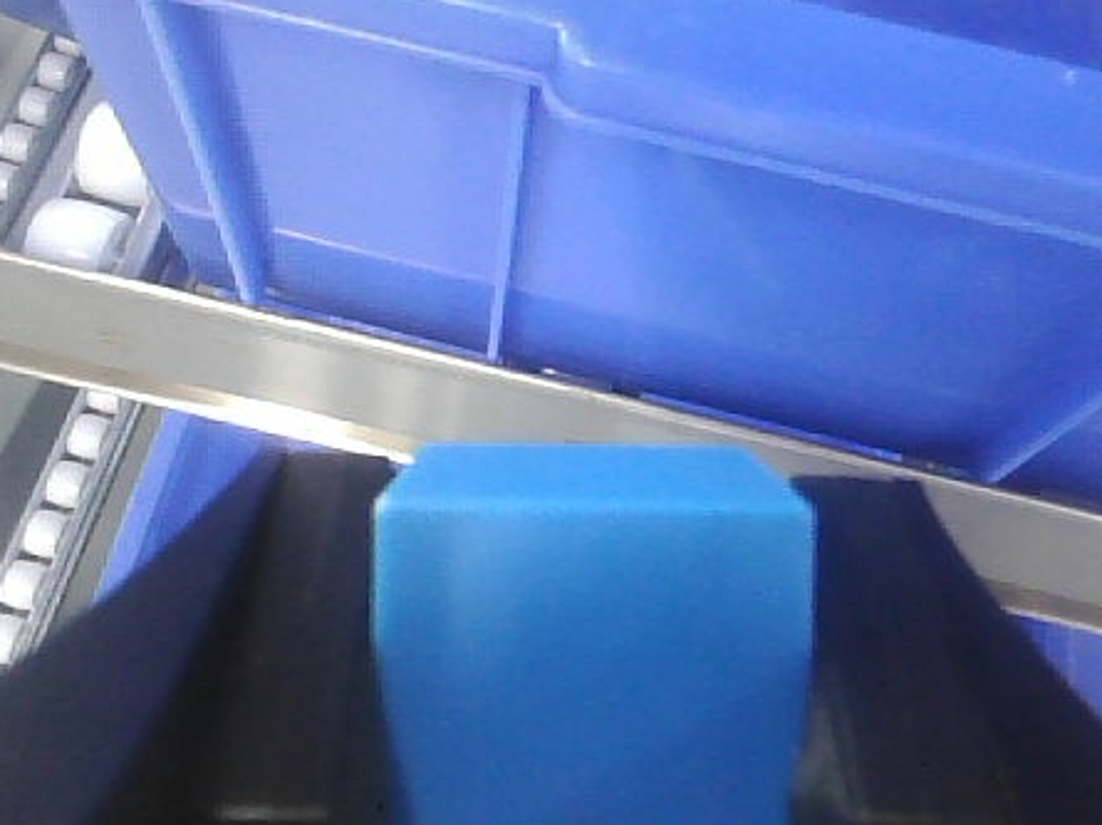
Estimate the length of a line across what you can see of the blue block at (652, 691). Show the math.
Real size ≈ 3.2 cm
Edge pixels: (385, 691), (806, 691)
Apparent size = 806 − 385 = 421 px
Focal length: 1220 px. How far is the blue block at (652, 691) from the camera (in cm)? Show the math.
Depth = focal length × real size ÷ apparent size = 1220 × 3.2 ÷ 421 = 9.3 cm
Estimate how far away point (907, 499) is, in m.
0.110
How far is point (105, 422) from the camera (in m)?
0.887
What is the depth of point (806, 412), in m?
0.331
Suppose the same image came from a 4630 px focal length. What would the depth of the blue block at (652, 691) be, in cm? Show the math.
Depth = focal length × real size ÷ apparent size = 4630 × 3.2 ÷ 421 = 35.2 cm
